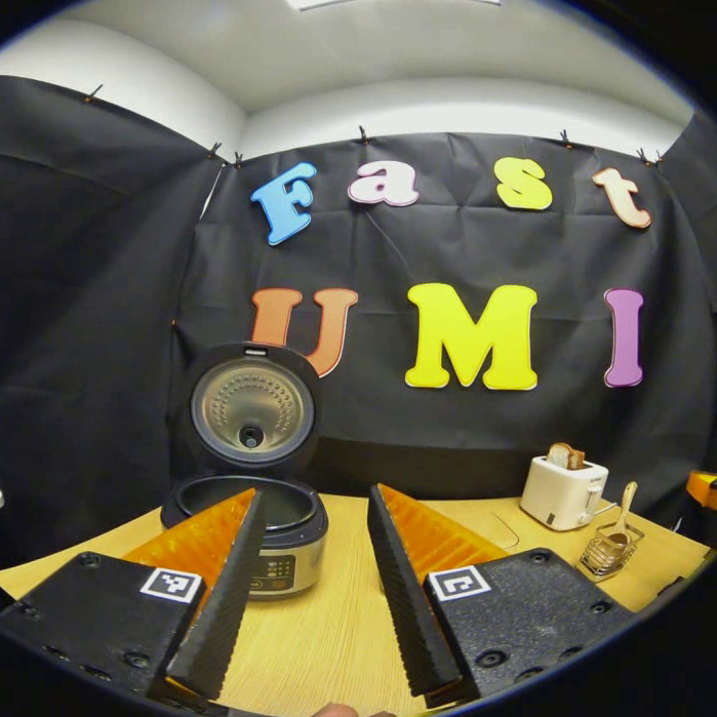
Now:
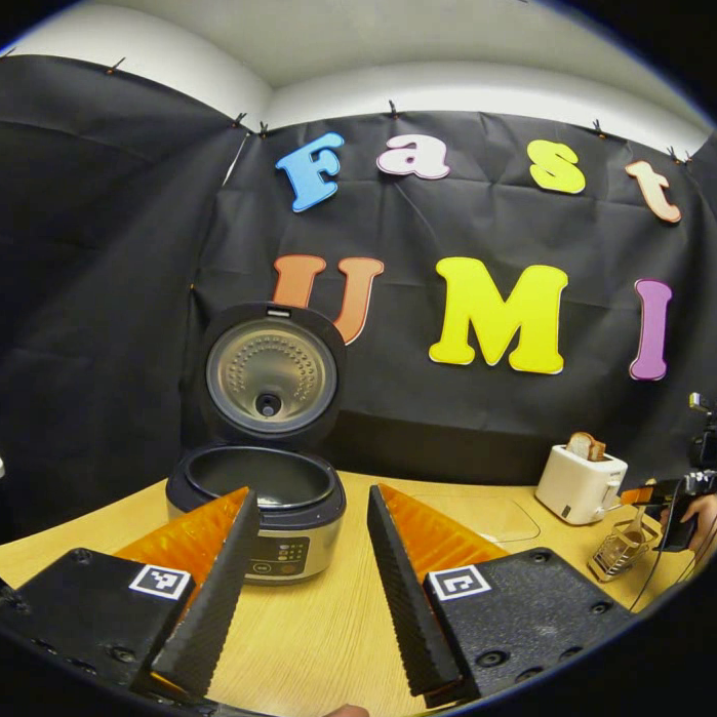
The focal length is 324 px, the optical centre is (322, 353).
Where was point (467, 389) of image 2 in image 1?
[443, 410]
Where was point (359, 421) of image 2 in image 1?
[340, 446]
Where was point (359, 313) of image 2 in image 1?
[336, 343]
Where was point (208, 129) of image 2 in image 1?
[184, 161]
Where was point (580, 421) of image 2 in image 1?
[557, 432]
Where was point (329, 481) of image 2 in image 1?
[312, 504]
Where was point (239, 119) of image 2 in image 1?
[214, 149]
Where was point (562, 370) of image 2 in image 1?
[536, 385]
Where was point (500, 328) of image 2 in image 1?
[472, 350]
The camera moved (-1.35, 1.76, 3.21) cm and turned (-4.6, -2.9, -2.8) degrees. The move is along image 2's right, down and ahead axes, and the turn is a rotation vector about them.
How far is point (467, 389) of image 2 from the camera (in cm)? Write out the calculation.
Same point in image 1: (443, 410)
Lens distortion: too large to triangulate
Depth ≈ 70.4 cm
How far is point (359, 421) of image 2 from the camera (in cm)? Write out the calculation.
Same point in image 1: (340, 446)
Lens distortion: too large to triangulate
Depth ≈ 78.4 cm
